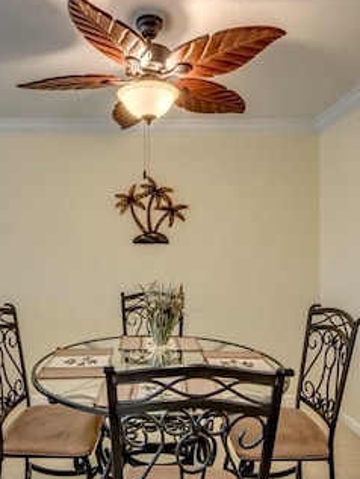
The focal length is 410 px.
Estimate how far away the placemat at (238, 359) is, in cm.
218.8
